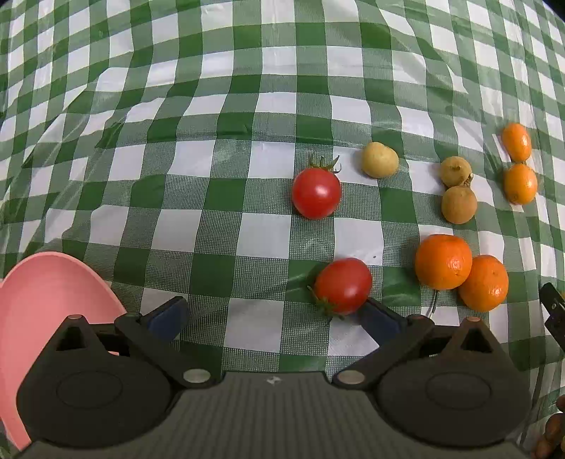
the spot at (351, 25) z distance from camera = 18 cm
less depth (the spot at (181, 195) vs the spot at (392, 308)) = The spot at (392, 308)
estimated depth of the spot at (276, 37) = 20 cm
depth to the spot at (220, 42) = 21 cm
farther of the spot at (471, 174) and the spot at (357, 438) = The spot at (471, 174)
